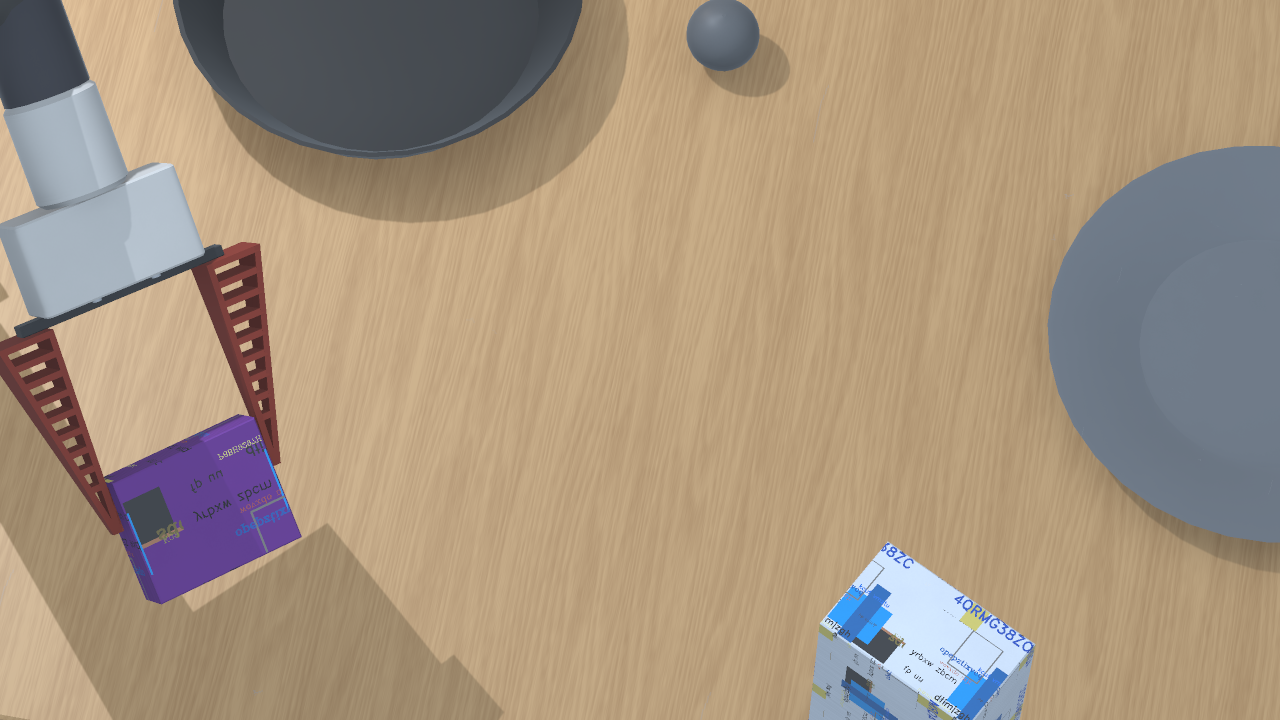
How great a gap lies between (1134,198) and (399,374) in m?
0.435

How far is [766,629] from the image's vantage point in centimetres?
269.7

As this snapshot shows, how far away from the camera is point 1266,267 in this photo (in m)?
2.801

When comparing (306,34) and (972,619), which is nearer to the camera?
(972,619)

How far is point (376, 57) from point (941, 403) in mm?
394

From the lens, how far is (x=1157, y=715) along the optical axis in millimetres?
2677

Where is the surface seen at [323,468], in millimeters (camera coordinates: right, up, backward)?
(-178, -61, -2738)

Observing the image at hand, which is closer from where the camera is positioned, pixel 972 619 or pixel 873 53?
pixel 972 619

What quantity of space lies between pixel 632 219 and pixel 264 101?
22.7 centimetres

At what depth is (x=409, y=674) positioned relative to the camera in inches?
105.58

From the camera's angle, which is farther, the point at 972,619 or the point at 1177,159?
the point at 1177,159

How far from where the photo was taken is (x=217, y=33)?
2.854 m

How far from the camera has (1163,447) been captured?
274.1cm

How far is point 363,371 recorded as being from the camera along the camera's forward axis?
2.767 meters

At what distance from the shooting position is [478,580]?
2.708m

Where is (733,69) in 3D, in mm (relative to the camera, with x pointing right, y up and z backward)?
(55, 170, -2846)

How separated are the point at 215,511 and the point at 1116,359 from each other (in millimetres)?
552
